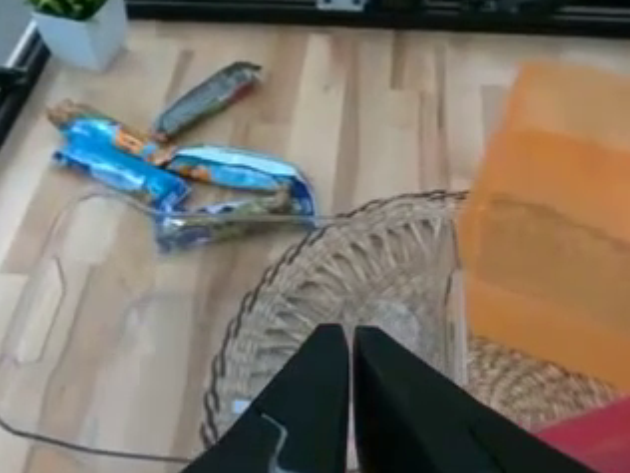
less depth (pixel (345, 88) vs pixel (236, 200)): pixel (236, 200)
depth at pixel (180, 364): 461 mm
pixel (180, 364) to pixel (120, 316) straight line: 65 mm
Euclidean distance pixel (192, 432) to pixel (345, 88): 360 mm
measured depth of pixel (120, 316): 485 mm
distance from camera to pixel (389, 266): 506 mm
true distance pixel (527, 44) to pixel (236, 200): 350 mm
